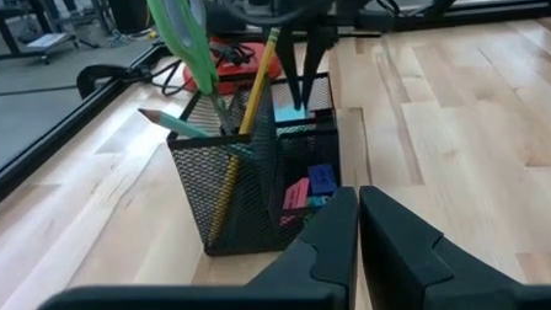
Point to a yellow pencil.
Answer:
(246, 124)

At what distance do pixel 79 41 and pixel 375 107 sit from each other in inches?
146.25

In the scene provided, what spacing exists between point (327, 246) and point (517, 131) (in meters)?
0.38

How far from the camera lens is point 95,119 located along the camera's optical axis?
542 millimetres

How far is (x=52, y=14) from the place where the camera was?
3.65 m

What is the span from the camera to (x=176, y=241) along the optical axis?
0.33 m

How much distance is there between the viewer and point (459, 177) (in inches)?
12.92

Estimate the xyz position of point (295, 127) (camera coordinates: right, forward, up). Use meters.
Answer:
(0.019, 0.367, 0.026)

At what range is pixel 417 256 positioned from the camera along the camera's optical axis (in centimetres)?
6.5

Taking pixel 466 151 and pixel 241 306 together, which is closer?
pixel 241 306

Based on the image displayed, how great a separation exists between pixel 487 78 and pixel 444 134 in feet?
0.47

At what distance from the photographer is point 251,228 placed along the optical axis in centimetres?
29.5

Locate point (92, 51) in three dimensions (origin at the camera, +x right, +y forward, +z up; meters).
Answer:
(-1.472, 3.366, 0.849)

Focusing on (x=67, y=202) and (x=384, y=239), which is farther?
(x=67, y=202)

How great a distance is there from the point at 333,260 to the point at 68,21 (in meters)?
4.29

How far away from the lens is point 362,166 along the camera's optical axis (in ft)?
1.20

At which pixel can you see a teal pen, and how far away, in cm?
[188, 128], 25.1 cm

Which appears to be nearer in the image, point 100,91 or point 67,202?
point 67,202

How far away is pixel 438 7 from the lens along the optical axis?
63.1 cm
